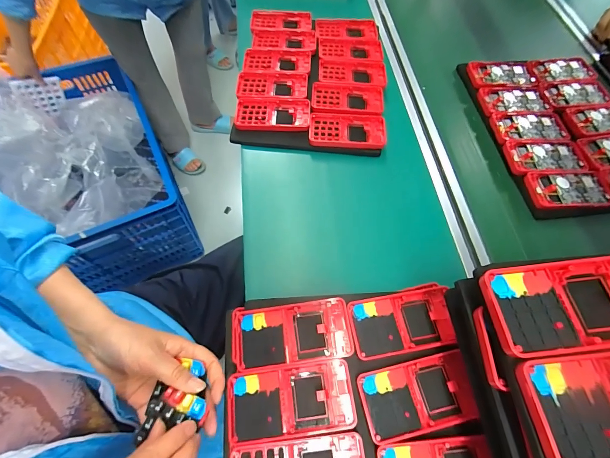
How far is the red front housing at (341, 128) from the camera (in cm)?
50.0
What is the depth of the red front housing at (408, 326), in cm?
34.1
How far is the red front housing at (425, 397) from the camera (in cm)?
31.0
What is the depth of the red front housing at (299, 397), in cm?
30.5
